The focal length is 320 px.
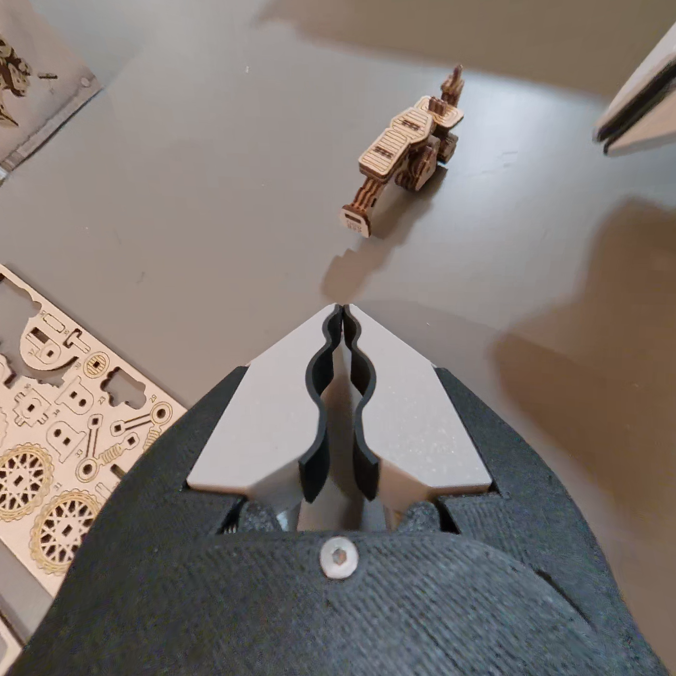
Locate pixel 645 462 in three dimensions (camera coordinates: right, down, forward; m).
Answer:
(0.132, 0.053, 0.133)

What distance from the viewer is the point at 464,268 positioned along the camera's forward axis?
0.17 m

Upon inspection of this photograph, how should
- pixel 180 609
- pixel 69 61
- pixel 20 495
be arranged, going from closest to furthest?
pixel 180 609, pixel 20 495, pixel 69 61

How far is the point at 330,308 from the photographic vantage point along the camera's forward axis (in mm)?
127

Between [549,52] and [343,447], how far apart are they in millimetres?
276

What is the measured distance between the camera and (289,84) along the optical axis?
0.715ft

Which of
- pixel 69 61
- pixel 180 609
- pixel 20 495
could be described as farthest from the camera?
pixel 69 61

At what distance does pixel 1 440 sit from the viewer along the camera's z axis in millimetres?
162

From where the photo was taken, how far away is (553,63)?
0.20 meters

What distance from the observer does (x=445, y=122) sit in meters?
0.16

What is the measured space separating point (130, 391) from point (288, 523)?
0.11 metres

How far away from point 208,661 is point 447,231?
0.602 ft

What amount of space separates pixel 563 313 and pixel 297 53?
24.4 cm

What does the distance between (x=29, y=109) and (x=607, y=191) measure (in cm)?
35.6

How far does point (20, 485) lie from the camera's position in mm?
154

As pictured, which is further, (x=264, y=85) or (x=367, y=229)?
(x=264, y=85)

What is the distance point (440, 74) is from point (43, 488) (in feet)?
1.06

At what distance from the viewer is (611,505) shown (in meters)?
0.13

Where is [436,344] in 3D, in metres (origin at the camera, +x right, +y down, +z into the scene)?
(0.049, 0.003, 0.157)

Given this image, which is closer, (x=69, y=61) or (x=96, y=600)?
(x=96, y=600)

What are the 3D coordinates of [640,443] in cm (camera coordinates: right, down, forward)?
(13.2, 4.6, 13.6)

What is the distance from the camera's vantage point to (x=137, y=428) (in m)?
0.16
